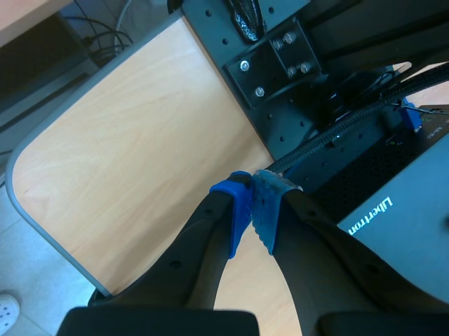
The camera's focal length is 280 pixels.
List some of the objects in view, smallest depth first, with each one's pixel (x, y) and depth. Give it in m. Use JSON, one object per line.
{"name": "black metal mounting plate", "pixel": [284, 59], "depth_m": 0.275}
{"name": "black metal mounting plate", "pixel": [282, 123], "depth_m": 0.310}

